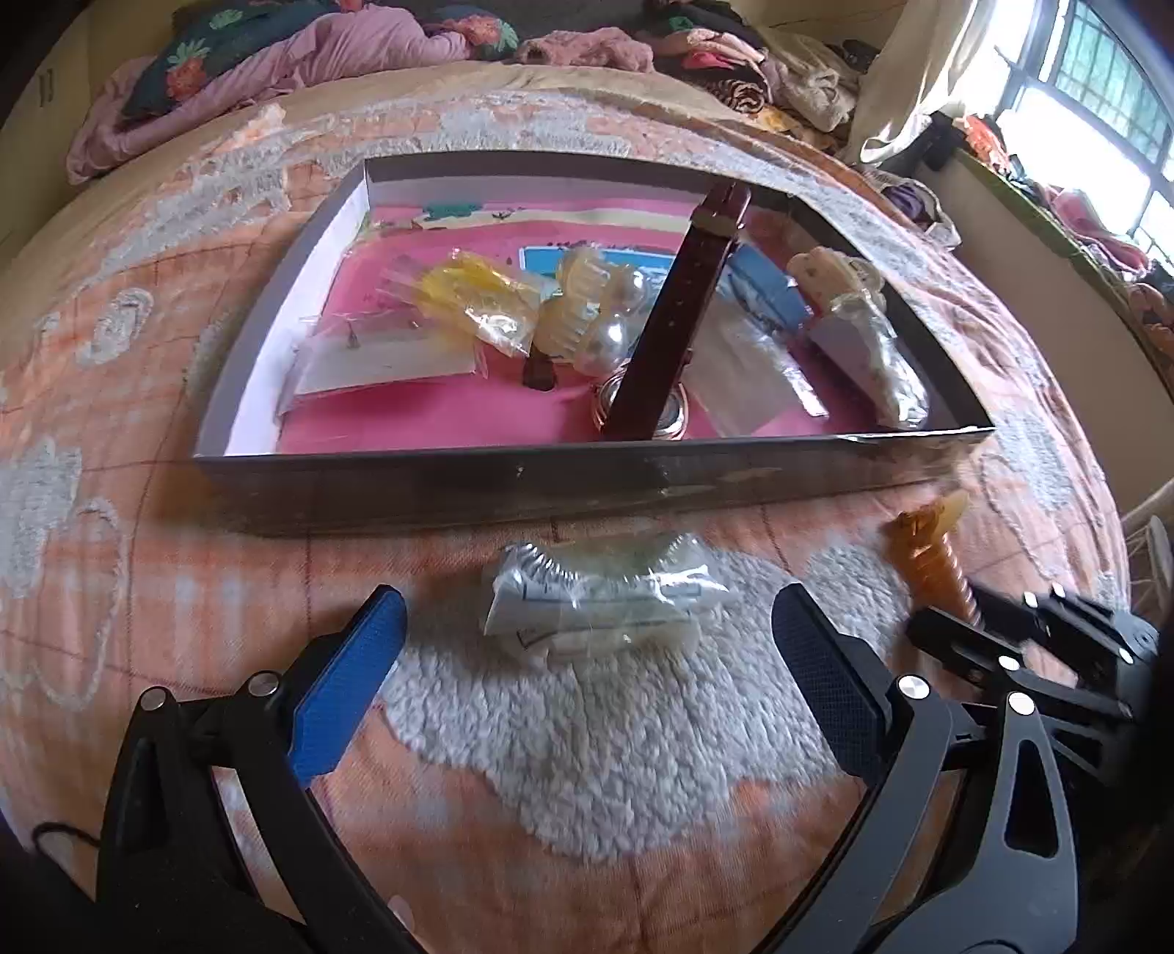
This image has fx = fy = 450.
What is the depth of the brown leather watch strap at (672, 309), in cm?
13.1
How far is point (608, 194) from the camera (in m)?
0.252
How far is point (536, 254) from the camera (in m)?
0.204
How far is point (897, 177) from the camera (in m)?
1.065
